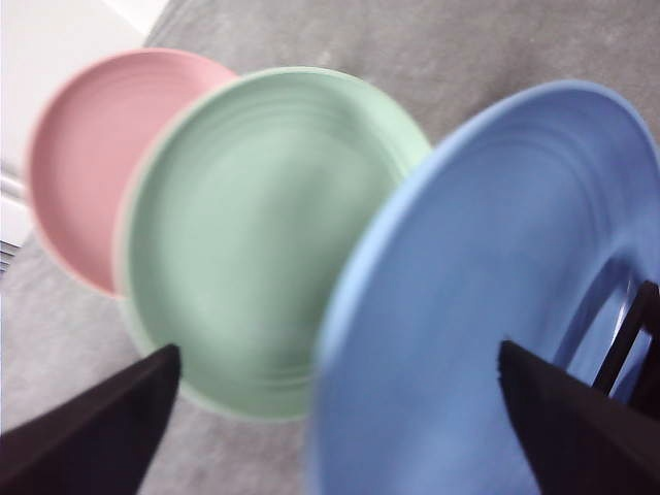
From the green plate located at (258, 191) to the blue plate located at (521, 234) it is 14.3 cm.
Edge to edge, the green plate located at (258, 191) spans 12.6 cm.
From where the picture was taken, the blue plate located at (521, 234) is about 18.2 cm away.
